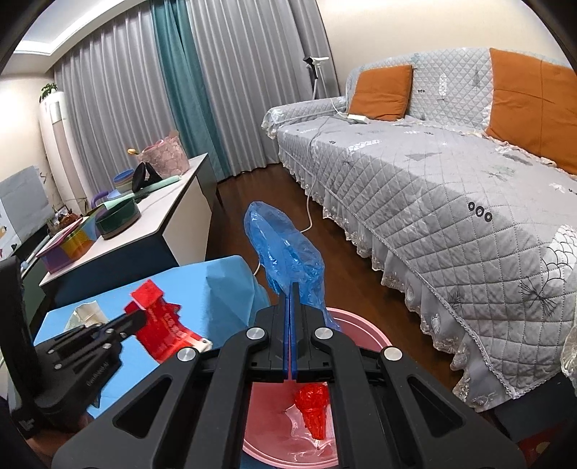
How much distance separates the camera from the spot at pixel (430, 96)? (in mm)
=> 787
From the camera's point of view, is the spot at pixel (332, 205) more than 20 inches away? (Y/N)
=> Y.
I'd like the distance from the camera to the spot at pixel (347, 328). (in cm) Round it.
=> 31
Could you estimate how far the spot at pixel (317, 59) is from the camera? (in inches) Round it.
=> 61
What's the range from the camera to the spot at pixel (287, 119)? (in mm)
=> 1536
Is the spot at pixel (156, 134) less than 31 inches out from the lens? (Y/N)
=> N.
